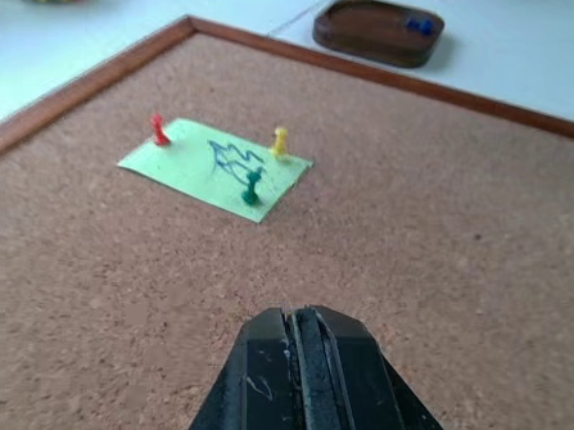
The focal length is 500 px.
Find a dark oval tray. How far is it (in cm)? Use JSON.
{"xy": [352, 41], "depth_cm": 32.6}
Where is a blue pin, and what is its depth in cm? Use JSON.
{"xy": [420, 26], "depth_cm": 34.4}
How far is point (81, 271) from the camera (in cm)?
18.4
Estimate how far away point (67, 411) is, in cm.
14.6
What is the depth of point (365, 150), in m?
0.256
